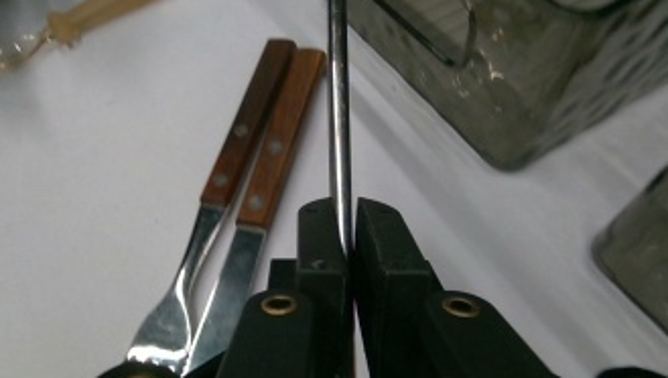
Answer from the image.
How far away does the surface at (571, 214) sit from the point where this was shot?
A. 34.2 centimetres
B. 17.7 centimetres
B.

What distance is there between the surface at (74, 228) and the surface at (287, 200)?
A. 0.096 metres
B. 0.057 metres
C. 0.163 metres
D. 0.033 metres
A.

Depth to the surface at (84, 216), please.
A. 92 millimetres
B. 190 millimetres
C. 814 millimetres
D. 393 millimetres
B.

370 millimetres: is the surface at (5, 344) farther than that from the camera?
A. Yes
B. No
B.

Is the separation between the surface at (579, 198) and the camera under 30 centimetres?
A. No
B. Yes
B.

